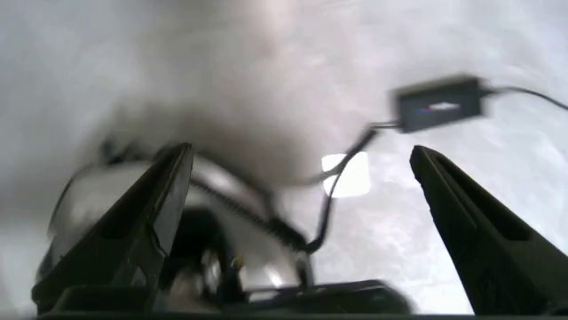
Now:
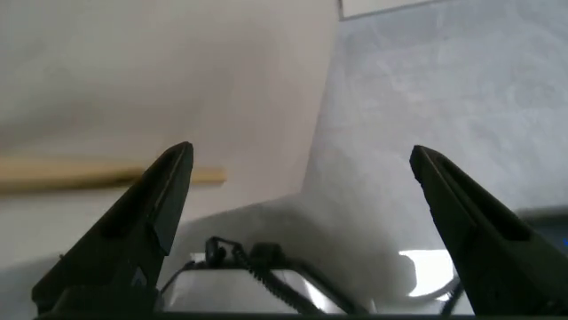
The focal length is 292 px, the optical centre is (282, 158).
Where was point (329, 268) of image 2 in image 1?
[235, 162]
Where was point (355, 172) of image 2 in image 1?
[249, 65]
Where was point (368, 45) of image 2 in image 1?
out of view
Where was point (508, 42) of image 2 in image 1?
out of view
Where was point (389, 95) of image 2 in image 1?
out of view
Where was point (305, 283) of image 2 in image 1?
[200, 167]
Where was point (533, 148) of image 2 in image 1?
[402, 30]
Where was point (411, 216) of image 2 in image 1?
[303, 104]
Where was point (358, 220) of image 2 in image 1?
[257, 114]
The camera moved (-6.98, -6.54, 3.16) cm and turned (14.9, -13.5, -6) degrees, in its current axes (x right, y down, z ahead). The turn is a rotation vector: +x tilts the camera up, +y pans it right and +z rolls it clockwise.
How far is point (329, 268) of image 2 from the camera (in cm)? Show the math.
Match in image 1: (235, 162)
Lens distortion: small
Without the rotation = (235, 162) rotated by (-14.9, 13.5, 6) degrees = (300, 238)
Shift in y = 238 - 268 = -30 px
Pixels from centre = 238 - 158 = 80 px
Depth = (focal length · move down - pixels from centre · move ahead) / shift = (292 · (-6.54) - 80 · 3.16) / (-30) = (-1909.68 - 252.8) / (-30) = -2162.48 / (-30) = 72.1 cm
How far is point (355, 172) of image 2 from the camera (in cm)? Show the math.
Match in image 1: (249, 65)
Lens distortion: small
Without the rotation = (249, 65) rotated by (-14.9, 13.5, 6) degrees = (324, 145)
Shift in x = 324 - 355 = -31 px
Pixels from centre = 324 - 282 = 42 px
Depth = (focal length · move right - pixels from centre · move ahead) / shift = (292 · (-6.98) - 42 · 3.16) / (-31) = (-2038.16 - 132.72) / (-31) = -2170.88 / (-31) = 70.0 cm
